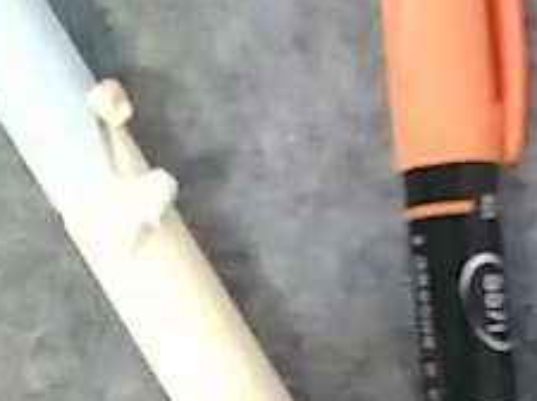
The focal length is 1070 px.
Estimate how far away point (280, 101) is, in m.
0.13
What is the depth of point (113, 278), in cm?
12.6
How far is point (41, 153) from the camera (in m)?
0.13
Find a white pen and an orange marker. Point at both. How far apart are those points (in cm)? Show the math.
White pen: at (101, 182), depth ≈ 12.5 cm
Orange marker: at (459, 242), depth ≈ 12.1 cm
Gap across the image ≈ 4.2 cm
Depth gap = 12.5 - 12.1 = 0.4 cm
Total distance = sqrt(gap across the image^2 + depth gap^2) = sqrt(4.2^2 + 0.4^2) = 4.2 cm
